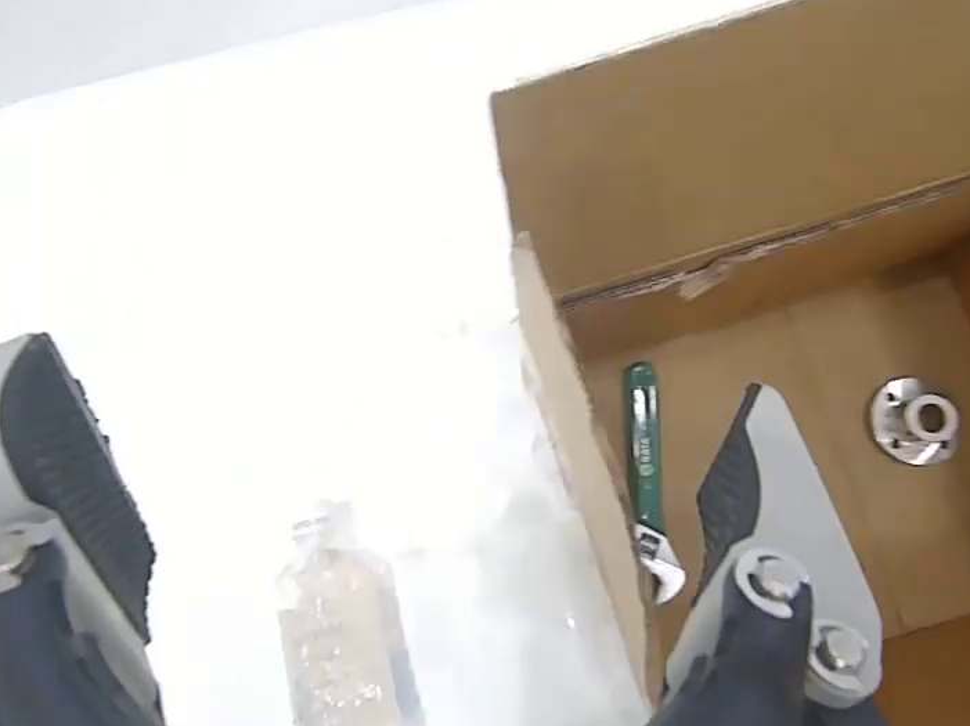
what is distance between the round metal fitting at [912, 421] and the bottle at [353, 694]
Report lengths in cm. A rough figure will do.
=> 39 cm.
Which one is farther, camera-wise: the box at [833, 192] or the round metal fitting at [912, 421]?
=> The round metal fitting.
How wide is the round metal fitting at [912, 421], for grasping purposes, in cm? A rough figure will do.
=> 6 cm.
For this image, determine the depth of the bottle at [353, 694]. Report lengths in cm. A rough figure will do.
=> 41 cm.
